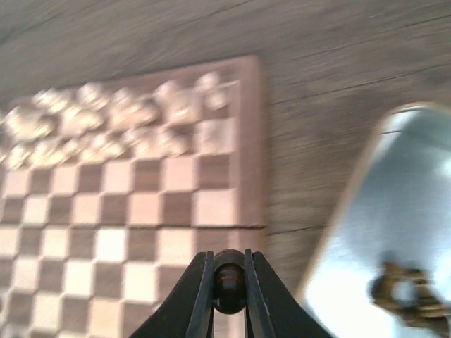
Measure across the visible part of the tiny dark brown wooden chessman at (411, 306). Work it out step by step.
Real size: about 3.1 cm
Edge pixels: (403, 321), (427, 281)
Size in pixels = sqrt((427 - 403)^2 + (321 - 281)^2) = 47 px
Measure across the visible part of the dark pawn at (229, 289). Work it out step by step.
Real size: about 2.1 cm
Edge pixels: (229, 249), (229, 314)
Size in pixels = 314 - 249 = 65 px
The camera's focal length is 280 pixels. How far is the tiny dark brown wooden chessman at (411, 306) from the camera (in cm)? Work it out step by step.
Distance from the camera = focal length * real size / size in pixels = 280 * 3.1 / 47 = 18.5 cm
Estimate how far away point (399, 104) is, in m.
0.215
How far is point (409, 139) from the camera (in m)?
0.205
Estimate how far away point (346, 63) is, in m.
0.234
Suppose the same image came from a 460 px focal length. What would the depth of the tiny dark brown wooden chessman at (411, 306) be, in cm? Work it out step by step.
Distance from the camera = focal length * real size / size in pixels = 460 * 3.1 / 47 = 30.3 cm
